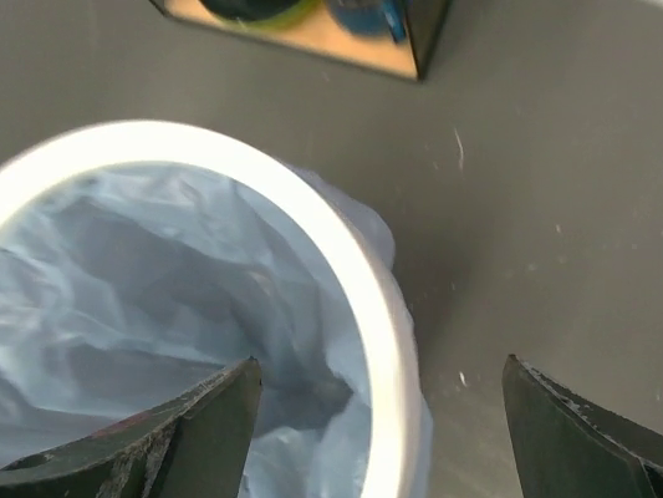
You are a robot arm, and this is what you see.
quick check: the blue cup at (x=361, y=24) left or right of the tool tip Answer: left
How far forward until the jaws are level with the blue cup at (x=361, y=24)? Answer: 0.400 m
